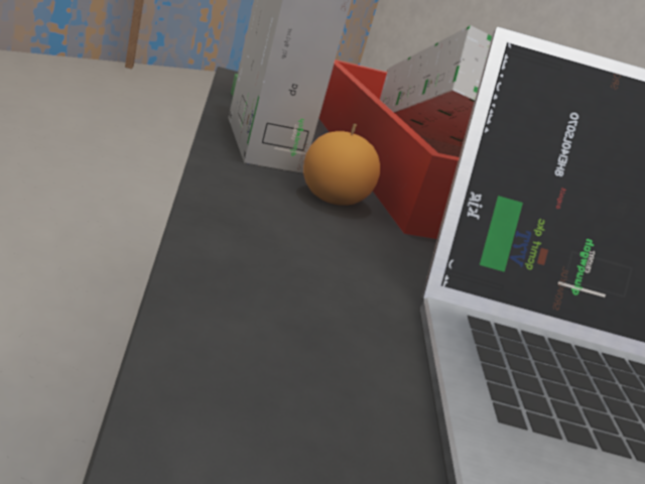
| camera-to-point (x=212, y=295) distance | 40.5 cm |
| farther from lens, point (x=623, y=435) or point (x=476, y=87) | point (x=476, y=87) |
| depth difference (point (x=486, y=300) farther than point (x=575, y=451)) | 11.8 cm |
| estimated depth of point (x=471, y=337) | 42.5 cm |
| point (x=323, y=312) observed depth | 42.5 cm |
